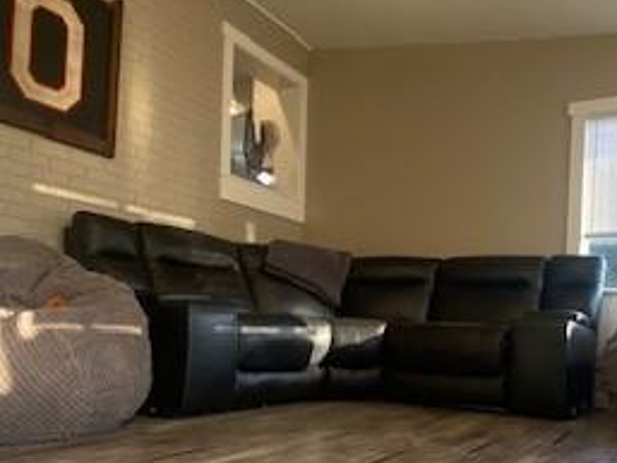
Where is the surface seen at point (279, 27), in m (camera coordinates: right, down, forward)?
(-0.16, -1.36, 4.97)

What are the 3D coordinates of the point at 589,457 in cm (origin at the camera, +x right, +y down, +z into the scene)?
(100, 80, 222)

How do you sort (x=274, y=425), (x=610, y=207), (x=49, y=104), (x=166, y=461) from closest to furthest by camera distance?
(x=166, y=461)
(x=274, y=425)
(x=49, y=104)
(x=610, y=207)

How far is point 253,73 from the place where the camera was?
16.4 ft

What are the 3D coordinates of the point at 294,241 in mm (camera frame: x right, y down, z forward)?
(-77, 97, 4912)

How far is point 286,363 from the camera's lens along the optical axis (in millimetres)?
3357

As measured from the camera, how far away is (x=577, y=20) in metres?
4.18

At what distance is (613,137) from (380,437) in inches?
109

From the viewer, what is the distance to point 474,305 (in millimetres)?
4196

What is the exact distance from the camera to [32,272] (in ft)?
9.12

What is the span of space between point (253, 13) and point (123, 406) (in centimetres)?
304

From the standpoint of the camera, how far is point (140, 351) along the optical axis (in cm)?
261

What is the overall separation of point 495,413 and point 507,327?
1.52ft

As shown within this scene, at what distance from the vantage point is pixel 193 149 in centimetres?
418

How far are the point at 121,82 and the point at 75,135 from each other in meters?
0.45

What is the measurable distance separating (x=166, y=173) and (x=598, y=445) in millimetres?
2696

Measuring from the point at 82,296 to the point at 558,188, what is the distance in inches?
120

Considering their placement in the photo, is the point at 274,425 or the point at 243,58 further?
the point at 243,58

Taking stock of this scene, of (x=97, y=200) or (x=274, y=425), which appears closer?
(x=274, y=425)

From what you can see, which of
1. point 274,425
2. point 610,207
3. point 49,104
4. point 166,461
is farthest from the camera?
point 610,207

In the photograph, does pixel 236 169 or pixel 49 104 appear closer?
pixel 49 104

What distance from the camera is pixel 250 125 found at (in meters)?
4.95

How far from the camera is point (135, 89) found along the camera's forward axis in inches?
151
